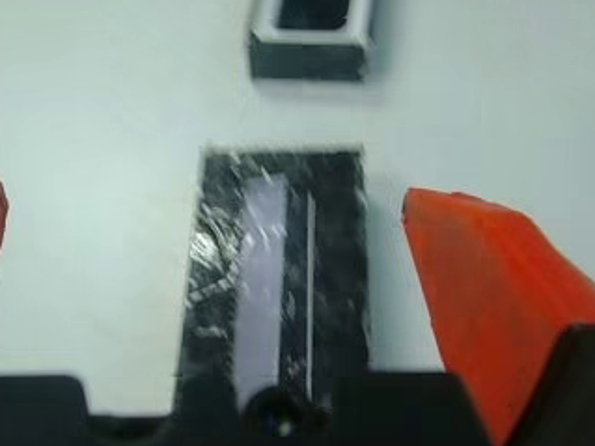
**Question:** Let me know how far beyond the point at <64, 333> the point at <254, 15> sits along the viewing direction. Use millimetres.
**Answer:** ~52 millimetres

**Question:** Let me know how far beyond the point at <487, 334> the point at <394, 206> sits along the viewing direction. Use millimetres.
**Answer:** ~125 millimetres

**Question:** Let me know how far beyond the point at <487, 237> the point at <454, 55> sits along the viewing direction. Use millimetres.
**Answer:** ~163 millimetres

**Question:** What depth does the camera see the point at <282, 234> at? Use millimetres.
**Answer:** ~190 millimetres

